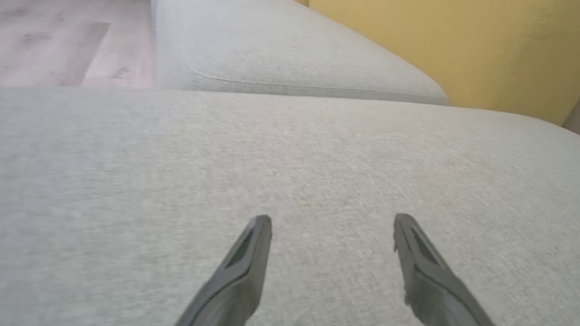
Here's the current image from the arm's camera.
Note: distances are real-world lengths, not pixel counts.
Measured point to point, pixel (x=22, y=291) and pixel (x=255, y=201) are 0.095 m apart.
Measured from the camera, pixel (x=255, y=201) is 0.166 m away.
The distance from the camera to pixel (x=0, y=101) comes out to 0.236 m.
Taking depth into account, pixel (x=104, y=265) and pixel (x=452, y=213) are 0.179 m apart.
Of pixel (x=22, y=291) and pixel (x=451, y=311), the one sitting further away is pixel (x=22, y=291).
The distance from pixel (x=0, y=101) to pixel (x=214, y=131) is 0.148 m.
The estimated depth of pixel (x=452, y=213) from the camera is 0.179 m.
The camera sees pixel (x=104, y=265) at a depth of 0.123 m.
